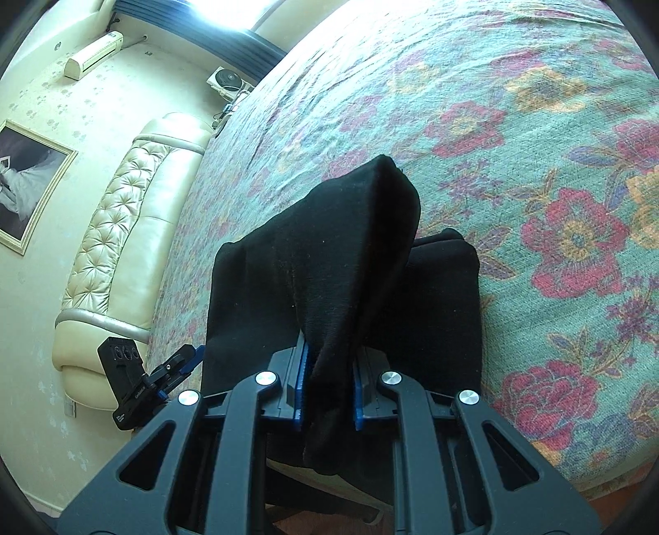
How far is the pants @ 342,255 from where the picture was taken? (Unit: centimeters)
10.2
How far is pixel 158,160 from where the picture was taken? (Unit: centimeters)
126.9
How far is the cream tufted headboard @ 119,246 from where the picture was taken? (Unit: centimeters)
101.6
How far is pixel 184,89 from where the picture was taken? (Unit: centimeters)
182.9
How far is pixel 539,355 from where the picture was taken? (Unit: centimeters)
9.1
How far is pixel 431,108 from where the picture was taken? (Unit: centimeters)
18.7
